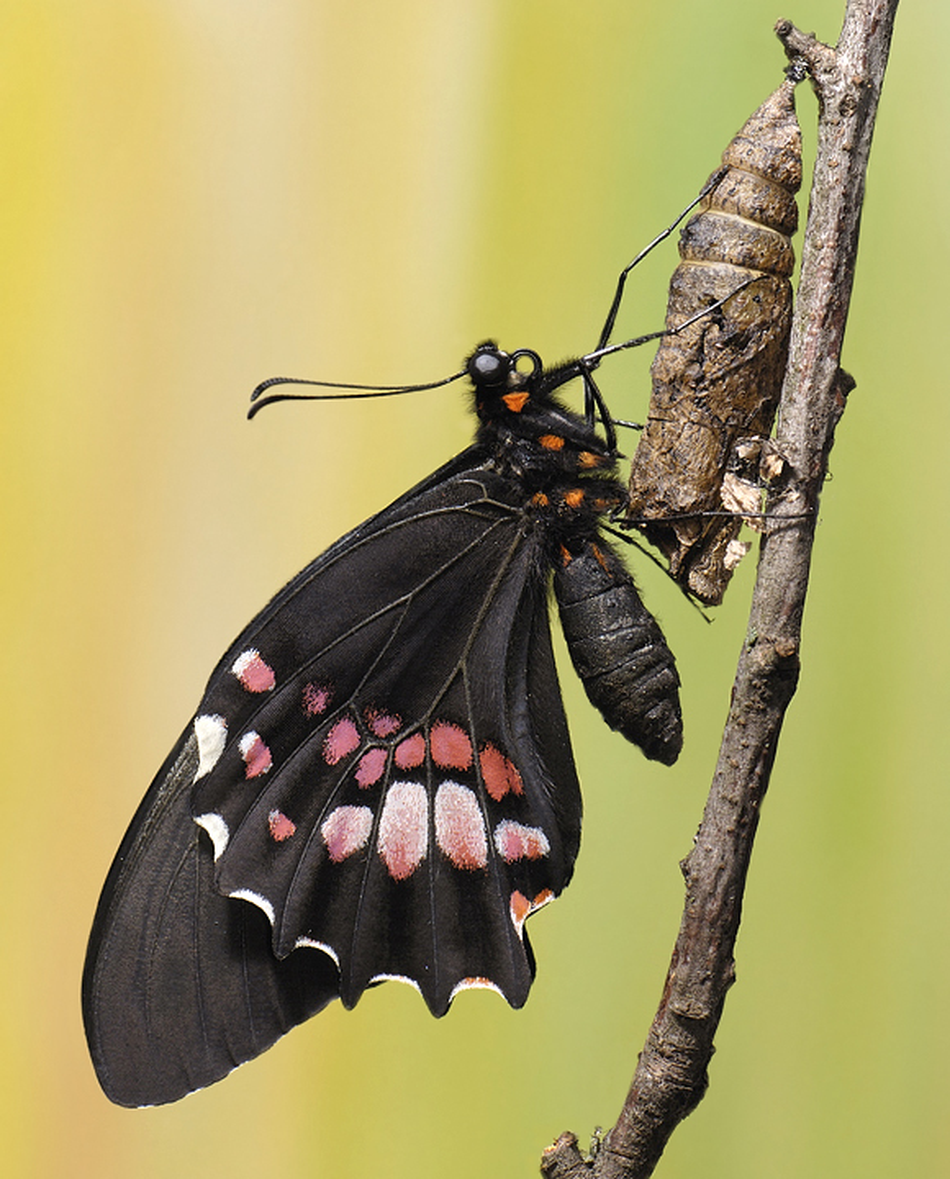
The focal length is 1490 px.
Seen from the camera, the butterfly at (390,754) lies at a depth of 0.096m.
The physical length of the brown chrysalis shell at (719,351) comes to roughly 0.029m.
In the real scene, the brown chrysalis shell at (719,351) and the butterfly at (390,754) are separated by 0.033m, point to point.
